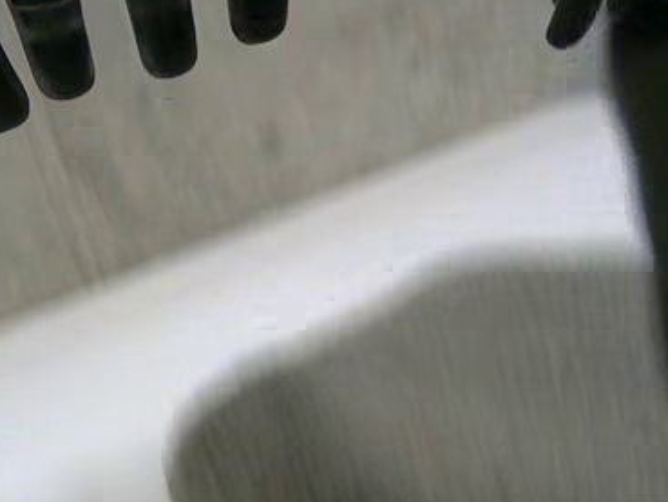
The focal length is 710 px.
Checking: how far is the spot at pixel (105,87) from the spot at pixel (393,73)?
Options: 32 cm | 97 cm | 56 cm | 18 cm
32 cm

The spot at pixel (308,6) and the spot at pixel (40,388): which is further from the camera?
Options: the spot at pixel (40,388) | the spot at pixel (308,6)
the spot at pixel (308,6)

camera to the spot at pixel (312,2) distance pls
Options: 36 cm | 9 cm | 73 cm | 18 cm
73 cm

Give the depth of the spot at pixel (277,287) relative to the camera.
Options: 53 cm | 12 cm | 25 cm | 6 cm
53 cm

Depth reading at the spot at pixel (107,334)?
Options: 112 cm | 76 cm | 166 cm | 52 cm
52 cm

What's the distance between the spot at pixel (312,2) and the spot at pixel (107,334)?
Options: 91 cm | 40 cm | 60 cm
40 cm

